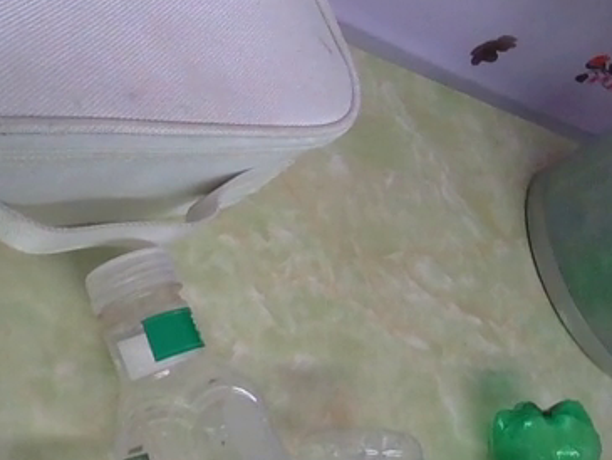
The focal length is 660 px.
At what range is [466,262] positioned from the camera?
1.677ft

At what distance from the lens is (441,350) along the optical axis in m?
0.45

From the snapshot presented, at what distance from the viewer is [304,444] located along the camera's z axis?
0.35 metres

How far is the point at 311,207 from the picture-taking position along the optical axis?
426 millimetres

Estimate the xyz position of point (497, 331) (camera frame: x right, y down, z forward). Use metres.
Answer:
(0.140, 0.076, 0.501)

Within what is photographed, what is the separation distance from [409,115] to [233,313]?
0.26m

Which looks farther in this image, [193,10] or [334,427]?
[334,427]

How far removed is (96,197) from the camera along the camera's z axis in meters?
0.27

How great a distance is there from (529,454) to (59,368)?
29.0cm

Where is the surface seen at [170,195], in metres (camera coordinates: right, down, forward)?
(-0.064, -0.016, 0.307)

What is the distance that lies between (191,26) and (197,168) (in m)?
0.06

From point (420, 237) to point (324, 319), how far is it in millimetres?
126

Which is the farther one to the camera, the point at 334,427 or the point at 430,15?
the point at 430,15

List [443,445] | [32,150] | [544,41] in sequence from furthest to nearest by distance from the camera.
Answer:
[544,41]
[443,445]
[32,150]

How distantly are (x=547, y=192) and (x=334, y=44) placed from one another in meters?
0.32

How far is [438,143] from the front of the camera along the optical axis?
21.80 inches

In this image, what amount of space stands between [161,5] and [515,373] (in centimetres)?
36.4

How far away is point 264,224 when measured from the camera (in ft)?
1.29

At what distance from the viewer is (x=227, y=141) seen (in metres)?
0.27

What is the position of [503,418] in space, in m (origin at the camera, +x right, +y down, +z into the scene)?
(0.127, 0.122, 0.435)

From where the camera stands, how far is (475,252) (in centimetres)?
52.5

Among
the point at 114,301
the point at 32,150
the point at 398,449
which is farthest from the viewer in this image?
the point at 398,449
